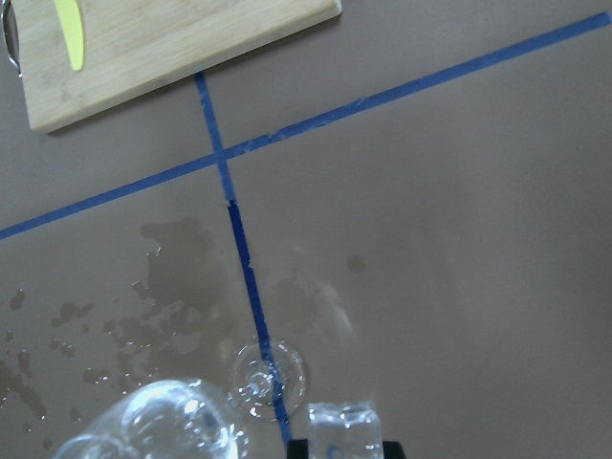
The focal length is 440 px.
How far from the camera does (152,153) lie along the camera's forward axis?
423 mm

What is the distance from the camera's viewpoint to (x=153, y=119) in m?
0.424

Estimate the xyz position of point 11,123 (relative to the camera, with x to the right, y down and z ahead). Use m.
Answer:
(-0.319, -0.113, 0.476)

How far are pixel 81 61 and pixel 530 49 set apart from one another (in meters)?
0.401

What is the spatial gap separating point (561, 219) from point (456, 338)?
0.116 m

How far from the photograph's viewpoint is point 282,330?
37.7 centimetres

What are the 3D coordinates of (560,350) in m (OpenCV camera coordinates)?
(0.182, 0.088, 0.317)

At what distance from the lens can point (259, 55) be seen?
1.300ft

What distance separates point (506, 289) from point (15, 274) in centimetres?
47.5

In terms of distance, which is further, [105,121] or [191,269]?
[105,121]

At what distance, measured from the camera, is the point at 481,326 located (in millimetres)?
333

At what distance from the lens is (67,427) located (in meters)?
0.436

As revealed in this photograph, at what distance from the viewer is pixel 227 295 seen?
393mm

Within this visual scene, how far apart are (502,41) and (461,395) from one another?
0.272 meters

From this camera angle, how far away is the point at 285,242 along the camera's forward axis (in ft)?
1.247

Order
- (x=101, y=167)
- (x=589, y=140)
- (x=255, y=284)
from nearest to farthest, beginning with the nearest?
1. (x=589, y=140)
2. (x=255, y=284)
3. (x=101, y=167)

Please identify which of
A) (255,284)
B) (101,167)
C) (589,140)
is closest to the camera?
(589,140)

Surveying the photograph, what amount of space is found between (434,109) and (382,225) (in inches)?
3.94

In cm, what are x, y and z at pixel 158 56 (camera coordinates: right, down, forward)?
(-13.7, -15.8, 40.7)

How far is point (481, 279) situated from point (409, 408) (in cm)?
11.5

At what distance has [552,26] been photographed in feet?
1.078

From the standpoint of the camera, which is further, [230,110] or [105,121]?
[105,121]

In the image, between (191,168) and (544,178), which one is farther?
(191,168)
